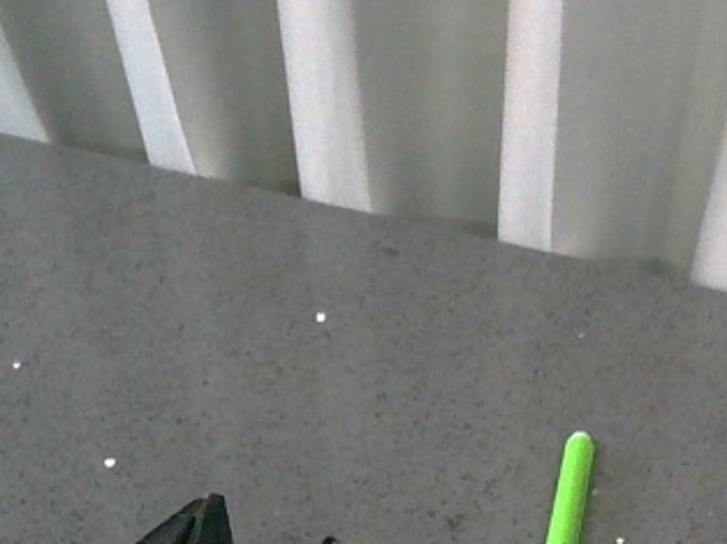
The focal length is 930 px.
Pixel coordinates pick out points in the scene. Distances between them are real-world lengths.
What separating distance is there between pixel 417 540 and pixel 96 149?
500 mm

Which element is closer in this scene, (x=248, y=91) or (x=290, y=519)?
(x=290, y=519)

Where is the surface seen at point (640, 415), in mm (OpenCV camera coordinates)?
(160, 83, 516)

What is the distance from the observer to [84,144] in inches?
32.53

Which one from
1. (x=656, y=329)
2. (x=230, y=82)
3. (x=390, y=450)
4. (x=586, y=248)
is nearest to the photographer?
(x=390, y=450)

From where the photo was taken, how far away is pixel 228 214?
2.328 ft

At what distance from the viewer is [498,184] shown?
0.68 m

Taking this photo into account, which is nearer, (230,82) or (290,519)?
(290,519)

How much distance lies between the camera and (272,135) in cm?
74.5

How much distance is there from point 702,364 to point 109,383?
1.171 ft

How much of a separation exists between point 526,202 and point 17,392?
341 mm

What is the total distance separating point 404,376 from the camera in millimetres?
556

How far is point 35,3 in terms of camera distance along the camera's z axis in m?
0.76

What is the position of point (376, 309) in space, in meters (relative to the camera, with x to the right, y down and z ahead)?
(0.009, 0.025, 0.610)

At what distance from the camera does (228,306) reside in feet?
2.04

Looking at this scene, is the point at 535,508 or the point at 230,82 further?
the point at 230,82

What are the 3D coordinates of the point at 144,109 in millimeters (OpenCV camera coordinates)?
(-160, -119, 735)

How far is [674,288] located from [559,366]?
12.2 centimetres

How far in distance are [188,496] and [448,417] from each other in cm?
14.6

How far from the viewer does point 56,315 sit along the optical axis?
0.62 metres

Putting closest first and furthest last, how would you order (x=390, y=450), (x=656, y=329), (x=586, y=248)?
(x=390, y=450)
(x=656, y=329)
(x=586, y=248)

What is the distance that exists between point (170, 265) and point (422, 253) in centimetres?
17.2

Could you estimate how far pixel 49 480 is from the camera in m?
0.51
